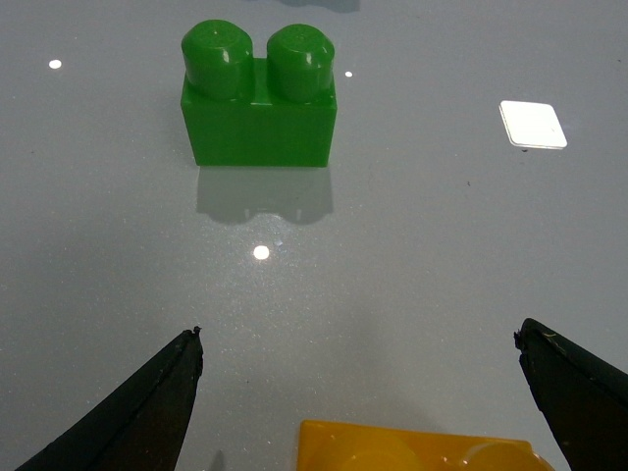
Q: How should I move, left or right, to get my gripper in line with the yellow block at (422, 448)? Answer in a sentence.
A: The yellow block at (422, 448) is positioned to the gripper's right.
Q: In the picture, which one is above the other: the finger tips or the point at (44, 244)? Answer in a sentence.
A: The point at (44, 244) appears above the finger tips in the picture.
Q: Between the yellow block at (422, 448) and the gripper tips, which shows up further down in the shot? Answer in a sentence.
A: The yellow block at (422, 448) is further down in the shot.
